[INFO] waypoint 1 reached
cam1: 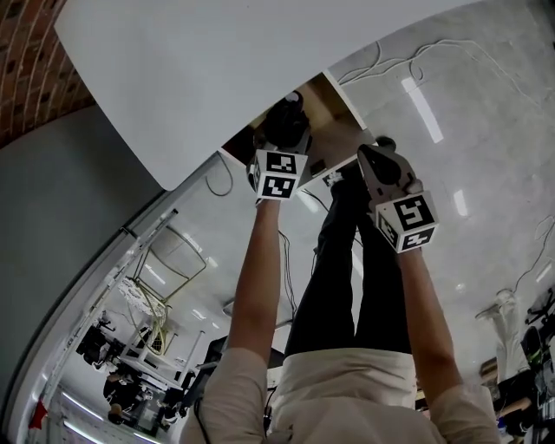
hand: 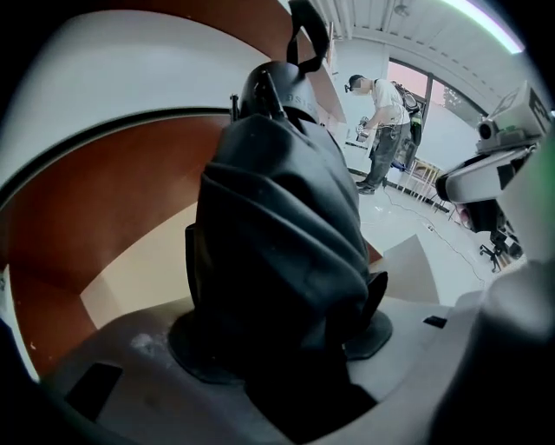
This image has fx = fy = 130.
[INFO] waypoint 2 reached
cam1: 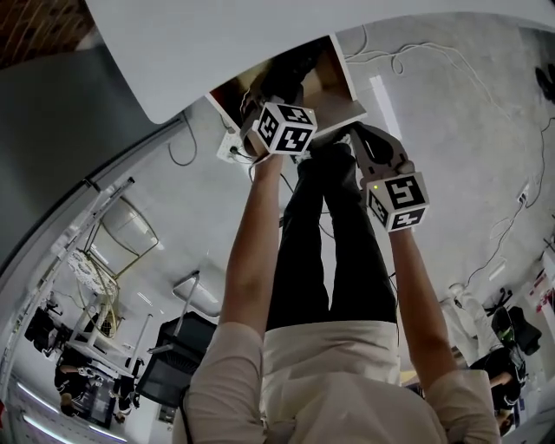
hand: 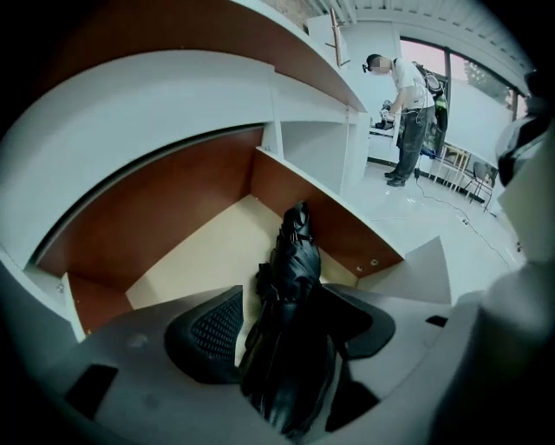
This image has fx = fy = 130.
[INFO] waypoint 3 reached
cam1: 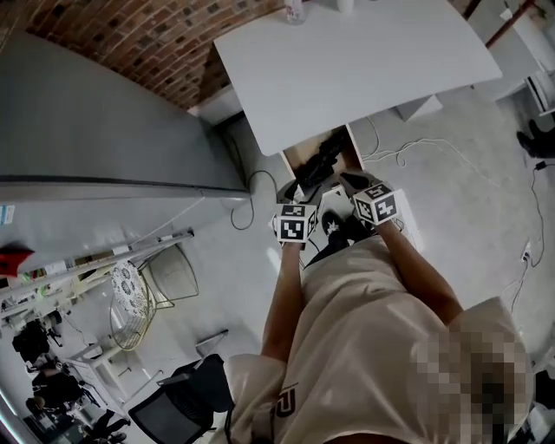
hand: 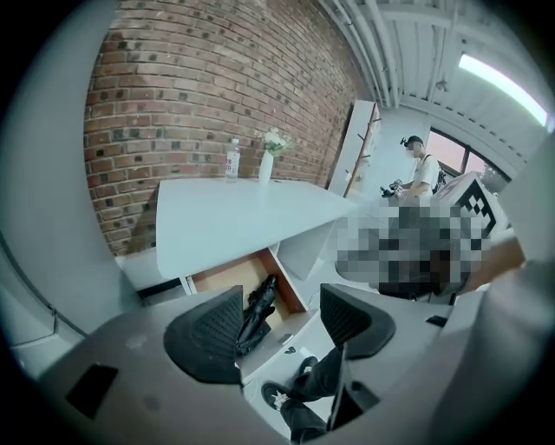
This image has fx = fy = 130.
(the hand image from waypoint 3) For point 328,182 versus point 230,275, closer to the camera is point 230,275.
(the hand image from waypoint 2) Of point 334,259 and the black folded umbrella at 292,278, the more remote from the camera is point 334,259.
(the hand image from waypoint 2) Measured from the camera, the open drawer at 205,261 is 6.0 inches away.
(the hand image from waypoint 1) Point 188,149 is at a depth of 4.3 inches.
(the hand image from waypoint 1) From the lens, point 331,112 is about 15.3 inches away.
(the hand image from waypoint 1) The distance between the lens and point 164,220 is 5.3 inches.
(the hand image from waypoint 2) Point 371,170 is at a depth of 67.2 inches.
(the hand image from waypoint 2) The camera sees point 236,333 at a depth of 3.2 inches.
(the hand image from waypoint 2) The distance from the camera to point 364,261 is 6.6 inches.
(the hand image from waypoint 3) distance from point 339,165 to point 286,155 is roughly 36.7 inches
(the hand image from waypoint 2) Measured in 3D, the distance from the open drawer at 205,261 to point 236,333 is 3.9 inches.
